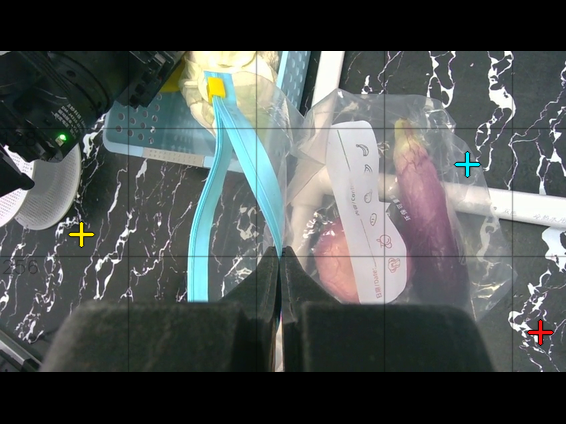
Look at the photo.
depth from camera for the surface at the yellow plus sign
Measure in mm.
452
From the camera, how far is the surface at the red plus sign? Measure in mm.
251
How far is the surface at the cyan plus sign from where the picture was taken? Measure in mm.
272
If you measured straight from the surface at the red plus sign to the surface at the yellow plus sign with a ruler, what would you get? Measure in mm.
585
